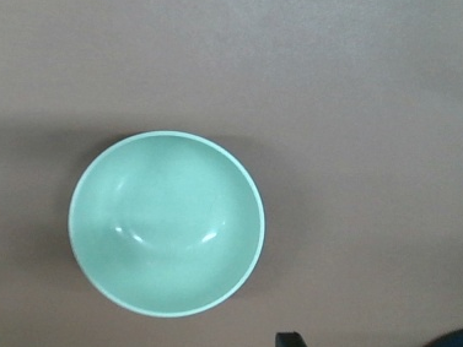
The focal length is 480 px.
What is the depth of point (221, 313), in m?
0.396
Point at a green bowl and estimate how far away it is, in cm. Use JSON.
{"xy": [167, 217], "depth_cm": 37.7}
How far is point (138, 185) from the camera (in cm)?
37.1
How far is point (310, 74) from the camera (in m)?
0.350
